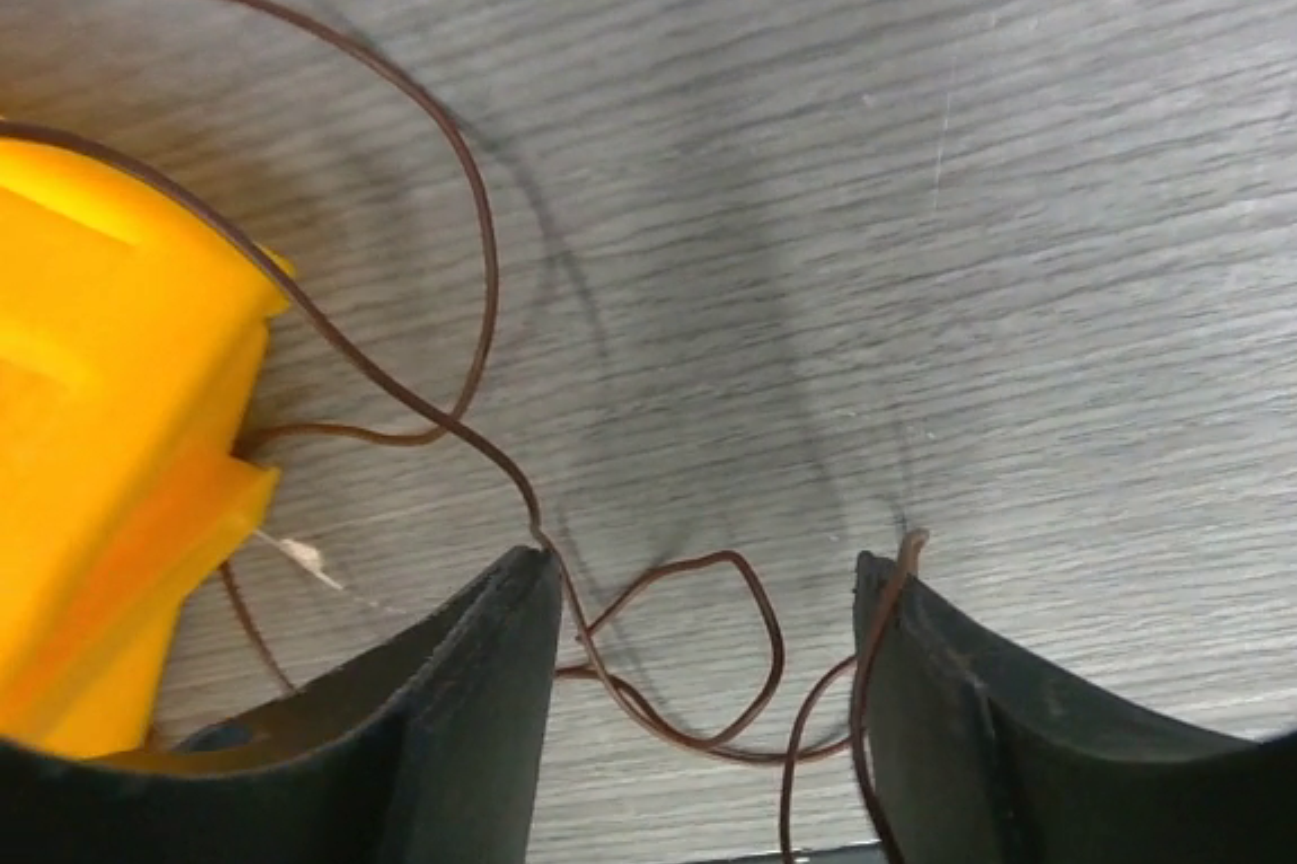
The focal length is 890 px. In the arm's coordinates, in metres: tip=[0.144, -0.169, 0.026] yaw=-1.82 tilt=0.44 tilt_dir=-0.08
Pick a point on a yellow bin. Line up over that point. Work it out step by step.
Yellow bin: pixel (131, 314)
Going straight down, the gripper lands at: (711, 528)
Gap right in the image ~ -0.070 m
Gap up in the image ~ 0.050 m
Image right, in the arm's axes = (cos(yaw), sin(yaw)) = (cos(-1.82), sin(-1.82)) = (-0.247, -0.969)
Image up, in the arm's axes = (-sin(yaw), cos(yaw)) = (0.969, -0.247)
Move = gap right * image right + gap up * image up = -0.070 * (-0.247, -0.969) + 0.050 * (0.969, -0.247) = (0.066, 0.055) m
Goal = tip + move = (0.144, -0.169) + (0.066, 0.055) = (0.210, -0.114) m
Length of the move = sqrt(0.066**2 + 0.055**2) = 0.086 m
Lined up before moving (within 0.02 m)? 0.086 >= 0.02, so no
